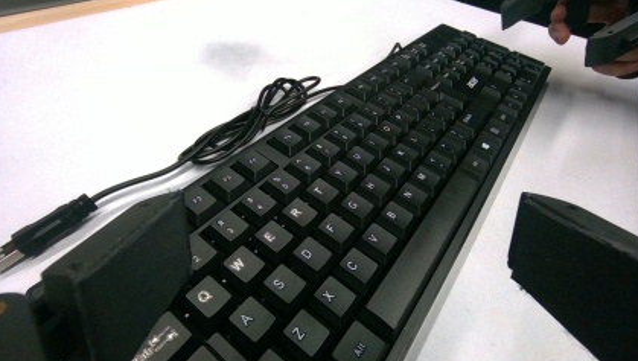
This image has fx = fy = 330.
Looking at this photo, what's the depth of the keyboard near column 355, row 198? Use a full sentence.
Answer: Relative to the camera, the keyboard near column 355, row 198 sits at a depth of 17.6 cm.
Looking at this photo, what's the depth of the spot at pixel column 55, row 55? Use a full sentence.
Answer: Relative to the camera, the spot at pixel column 55, row 55 sits at a depth of 27.8 cm.
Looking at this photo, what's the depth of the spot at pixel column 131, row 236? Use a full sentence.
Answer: Relative to the camera, the spot at pixel column 131, row 236 sits at a depth of 6.5 cm.
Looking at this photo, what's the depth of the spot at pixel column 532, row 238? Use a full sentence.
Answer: Relative to the camera, the spot at pixel column 532, row 238 sits at a depth of 7.6 cm.
